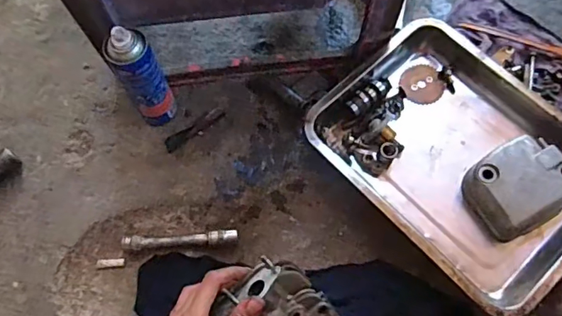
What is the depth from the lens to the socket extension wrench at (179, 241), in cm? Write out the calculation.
Edges: (121, 244), (238, 236)
True size parallel to the image plane ~ 15.4 cm
Size in pixels = sqrt((238 - 121)**2 + (244 - 236)**2) = 117 px
Focal length ~ 490 px
Distance = focal length * true size / size in pixels = 490 * 15.4 / 117 = 64.5 cm
